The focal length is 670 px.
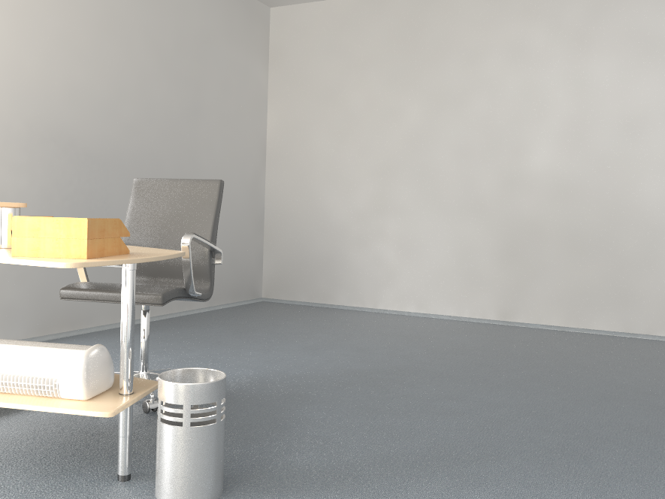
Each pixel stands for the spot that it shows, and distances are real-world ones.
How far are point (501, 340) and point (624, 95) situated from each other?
2.21m

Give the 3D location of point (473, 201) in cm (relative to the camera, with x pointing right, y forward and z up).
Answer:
(124, 587, 43)

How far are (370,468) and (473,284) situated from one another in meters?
3.75

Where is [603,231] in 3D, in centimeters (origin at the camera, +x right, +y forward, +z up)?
(219, 541, 14)

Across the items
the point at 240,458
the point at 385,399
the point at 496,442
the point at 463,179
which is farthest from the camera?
the point at 463,179

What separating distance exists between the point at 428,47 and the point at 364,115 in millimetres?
844

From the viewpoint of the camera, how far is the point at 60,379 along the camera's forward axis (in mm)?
2045

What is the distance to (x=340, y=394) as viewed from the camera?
10.9ft

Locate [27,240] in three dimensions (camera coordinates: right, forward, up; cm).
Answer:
(-87, 189, 2)

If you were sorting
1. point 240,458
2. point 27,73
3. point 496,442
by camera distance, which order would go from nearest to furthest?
point 240,458 < point 496,442 < point 27,73

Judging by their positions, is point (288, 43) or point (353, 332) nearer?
point (353, 332)

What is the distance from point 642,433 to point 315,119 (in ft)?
14.7

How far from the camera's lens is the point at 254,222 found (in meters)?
6.66

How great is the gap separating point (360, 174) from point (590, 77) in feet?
7.11

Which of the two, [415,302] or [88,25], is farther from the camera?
[415,302]

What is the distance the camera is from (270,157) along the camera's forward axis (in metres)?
6.77

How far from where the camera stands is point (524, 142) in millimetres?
5660

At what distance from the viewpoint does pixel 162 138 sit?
5367 millimetres

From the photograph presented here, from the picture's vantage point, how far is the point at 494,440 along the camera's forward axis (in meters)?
2.69

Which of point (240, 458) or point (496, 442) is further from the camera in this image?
point (496, 442)

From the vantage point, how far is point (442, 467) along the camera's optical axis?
239 centimetres

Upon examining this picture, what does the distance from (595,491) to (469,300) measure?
373cm

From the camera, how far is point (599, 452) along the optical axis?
259cm
